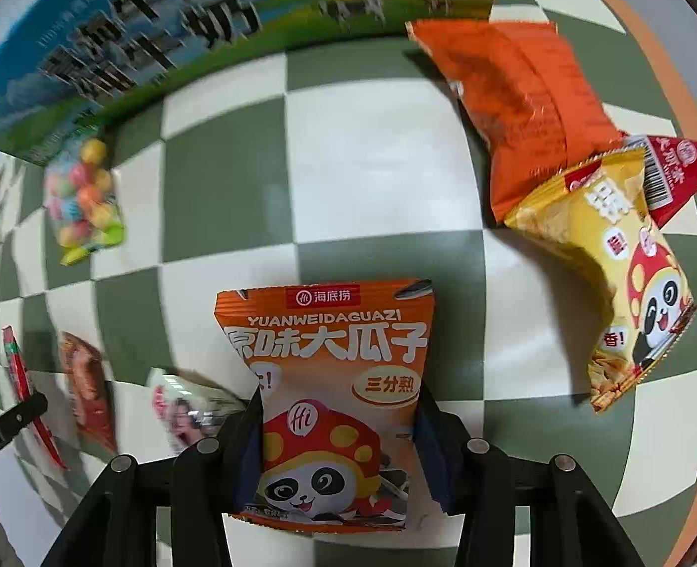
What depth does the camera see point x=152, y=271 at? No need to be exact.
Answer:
about 5 inches
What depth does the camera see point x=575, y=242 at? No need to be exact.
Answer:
about 3 inches
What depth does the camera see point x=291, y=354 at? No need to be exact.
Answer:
about 4 inches
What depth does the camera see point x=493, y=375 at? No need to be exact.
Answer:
about 4 inches
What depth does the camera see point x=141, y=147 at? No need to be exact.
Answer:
about 5 inches
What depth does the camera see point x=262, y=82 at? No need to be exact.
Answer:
about 5 inches
